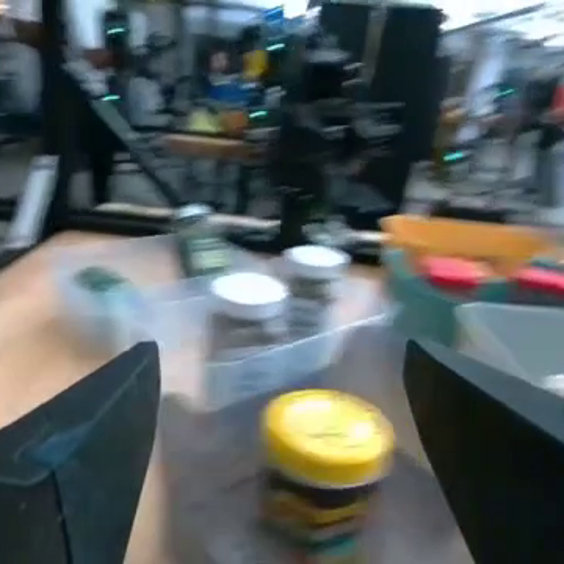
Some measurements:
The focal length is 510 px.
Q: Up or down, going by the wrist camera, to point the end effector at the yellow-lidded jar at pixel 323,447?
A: down
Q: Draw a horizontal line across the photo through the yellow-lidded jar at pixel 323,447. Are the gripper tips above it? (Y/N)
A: Y
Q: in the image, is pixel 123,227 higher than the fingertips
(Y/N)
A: Y
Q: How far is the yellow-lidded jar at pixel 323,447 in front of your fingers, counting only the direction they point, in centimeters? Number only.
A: 6.1
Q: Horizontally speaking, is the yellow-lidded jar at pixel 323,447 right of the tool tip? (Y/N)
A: Y
